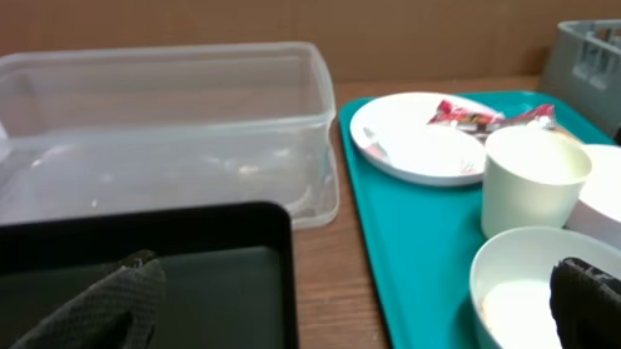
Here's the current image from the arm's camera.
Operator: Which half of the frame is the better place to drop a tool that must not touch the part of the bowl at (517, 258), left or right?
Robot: left
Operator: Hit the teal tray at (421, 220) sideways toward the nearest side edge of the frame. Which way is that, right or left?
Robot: right
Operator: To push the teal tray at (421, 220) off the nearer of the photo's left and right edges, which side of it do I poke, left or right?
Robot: left
